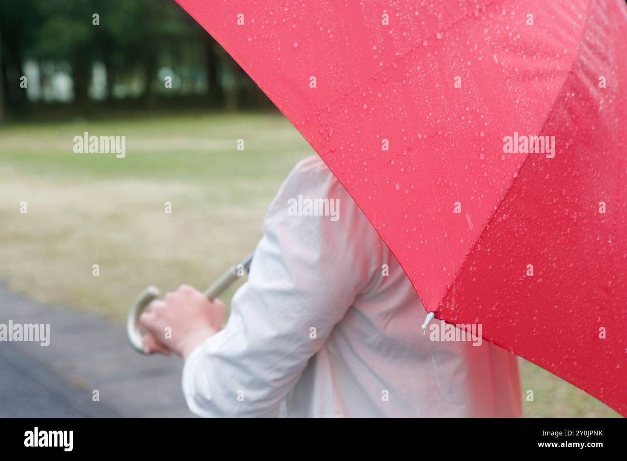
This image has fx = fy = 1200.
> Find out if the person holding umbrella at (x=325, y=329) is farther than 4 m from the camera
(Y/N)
N.
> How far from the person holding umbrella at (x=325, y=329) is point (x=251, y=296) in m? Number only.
0.12
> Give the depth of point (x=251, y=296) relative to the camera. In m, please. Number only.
1.78
